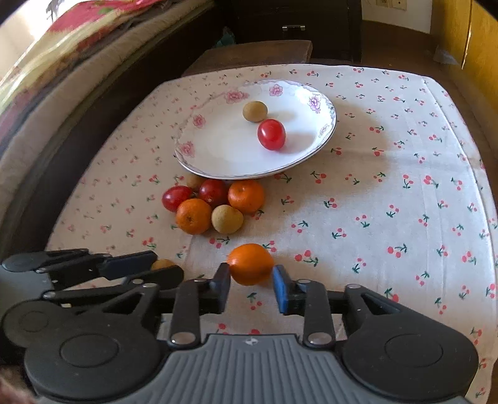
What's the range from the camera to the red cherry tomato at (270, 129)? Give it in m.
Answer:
Looks like 0.226 m.
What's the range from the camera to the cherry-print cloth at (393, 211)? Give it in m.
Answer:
Looks like 0.185 m.
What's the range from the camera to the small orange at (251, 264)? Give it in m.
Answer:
Looks like 0.137 m.
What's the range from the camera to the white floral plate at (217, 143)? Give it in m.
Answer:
Looks like 0.270 m.
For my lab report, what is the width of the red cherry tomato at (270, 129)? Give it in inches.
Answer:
It measures about 1.1 in.
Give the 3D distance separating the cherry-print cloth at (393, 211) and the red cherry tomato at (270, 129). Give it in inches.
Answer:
About 5.7 in apart.
